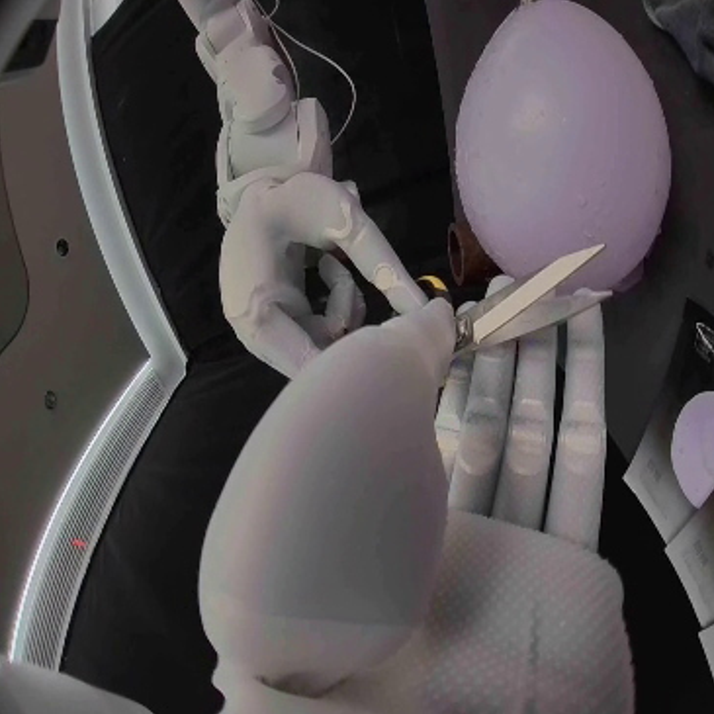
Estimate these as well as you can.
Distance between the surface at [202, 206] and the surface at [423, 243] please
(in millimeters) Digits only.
1171
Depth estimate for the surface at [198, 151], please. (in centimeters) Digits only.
106.3
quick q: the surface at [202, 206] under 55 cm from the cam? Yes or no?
no
